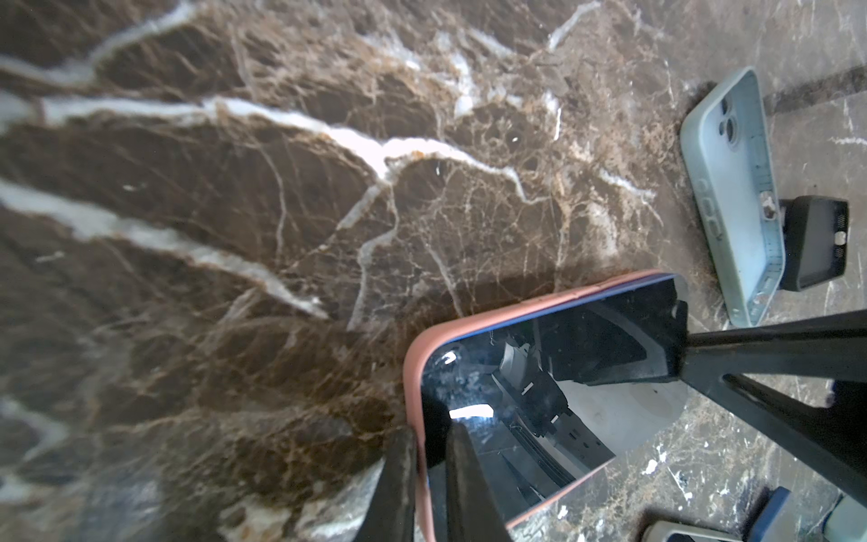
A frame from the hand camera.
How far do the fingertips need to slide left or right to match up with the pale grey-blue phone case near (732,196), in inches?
8.0 inches to the right
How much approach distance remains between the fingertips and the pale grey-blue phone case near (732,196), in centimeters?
roughly 13.5 centimeters
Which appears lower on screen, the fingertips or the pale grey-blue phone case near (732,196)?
the fingertips
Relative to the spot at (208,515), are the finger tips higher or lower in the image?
higher
